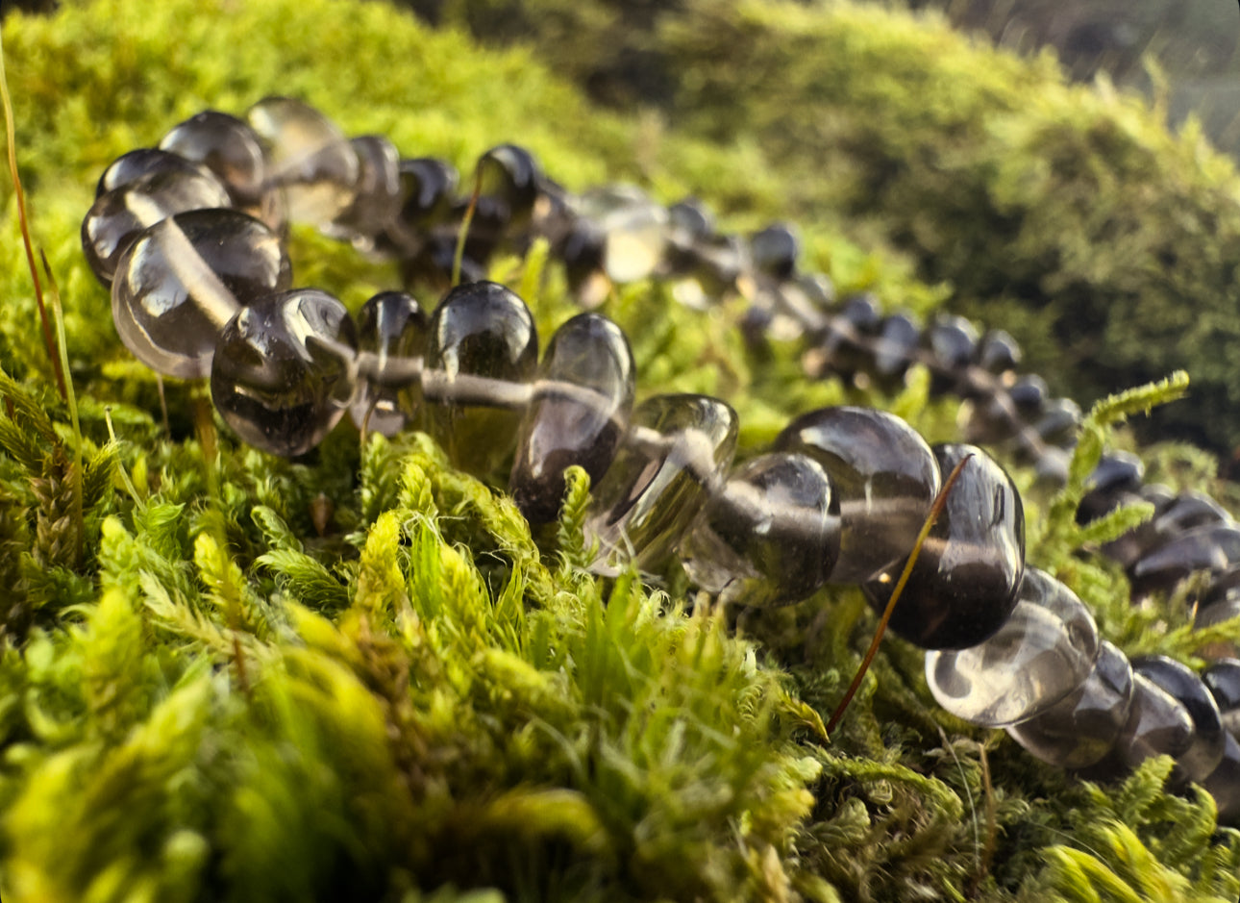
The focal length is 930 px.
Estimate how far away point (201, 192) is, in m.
0.041
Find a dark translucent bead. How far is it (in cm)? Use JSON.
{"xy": [573, 413], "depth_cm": 3.6}
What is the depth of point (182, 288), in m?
0.036
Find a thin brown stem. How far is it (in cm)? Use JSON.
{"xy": [897, 590], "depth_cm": 3.4}
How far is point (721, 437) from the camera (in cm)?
3.6
